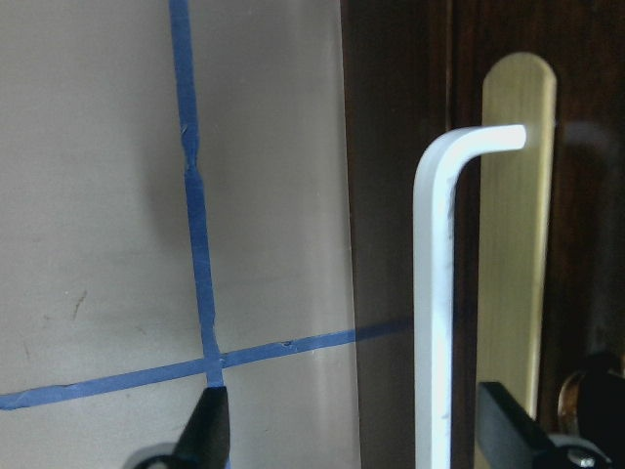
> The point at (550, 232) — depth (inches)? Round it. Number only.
5
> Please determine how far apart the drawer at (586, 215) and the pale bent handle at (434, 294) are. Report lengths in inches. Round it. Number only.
2
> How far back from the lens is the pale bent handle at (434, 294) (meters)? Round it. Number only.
0.14
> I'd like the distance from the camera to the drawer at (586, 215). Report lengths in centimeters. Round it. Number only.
13
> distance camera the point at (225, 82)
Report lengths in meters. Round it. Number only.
0.26
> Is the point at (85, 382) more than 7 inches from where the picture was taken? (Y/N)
Y
